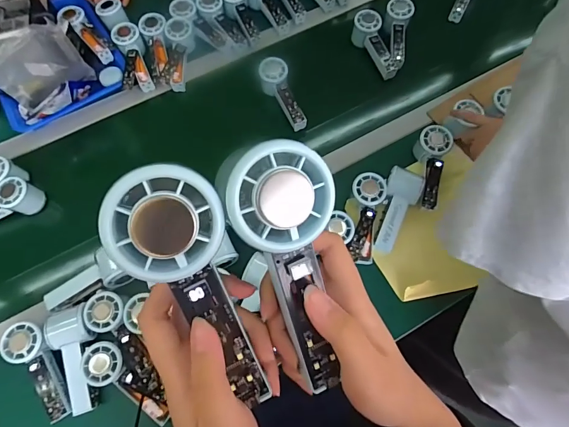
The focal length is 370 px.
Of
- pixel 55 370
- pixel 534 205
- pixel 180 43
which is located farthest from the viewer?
pixel 180 43

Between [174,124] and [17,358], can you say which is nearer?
[17,358]

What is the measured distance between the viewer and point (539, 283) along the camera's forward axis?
33.6 cm

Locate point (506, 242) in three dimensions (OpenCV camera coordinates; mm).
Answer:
(199, 25, 332)

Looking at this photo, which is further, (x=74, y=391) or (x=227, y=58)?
(x=227, y=58)

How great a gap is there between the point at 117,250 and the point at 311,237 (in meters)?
0.097

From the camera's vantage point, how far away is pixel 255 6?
0.806 m

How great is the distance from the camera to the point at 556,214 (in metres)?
0.288

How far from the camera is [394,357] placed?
0.224m

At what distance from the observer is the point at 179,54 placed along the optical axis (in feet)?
2.419

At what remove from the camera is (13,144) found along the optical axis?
709 mm

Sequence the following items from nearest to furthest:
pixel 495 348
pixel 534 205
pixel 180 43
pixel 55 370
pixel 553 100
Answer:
pixel 553 100, pixel 534 205, pixel 495 348, pixel 55 370, pixel 180 43

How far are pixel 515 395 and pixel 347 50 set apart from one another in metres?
0.680

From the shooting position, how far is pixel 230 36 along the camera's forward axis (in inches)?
30.26

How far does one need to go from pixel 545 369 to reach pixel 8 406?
80.4 centimetres

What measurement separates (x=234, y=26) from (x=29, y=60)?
1.322 feet

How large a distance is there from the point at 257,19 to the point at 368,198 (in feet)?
1.643

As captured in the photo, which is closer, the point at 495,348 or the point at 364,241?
the point at 495,348

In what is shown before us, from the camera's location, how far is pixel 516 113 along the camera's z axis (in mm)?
287

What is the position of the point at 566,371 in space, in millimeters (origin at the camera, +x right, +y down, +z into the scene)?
(305, 169, 409)

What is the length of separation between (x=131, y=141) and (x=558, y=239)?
78.7cm

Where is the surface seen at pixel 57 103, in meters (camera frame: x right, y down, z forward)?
(-0.415, -0.201, 0.654)

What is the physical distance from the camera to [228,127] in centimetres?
78.4
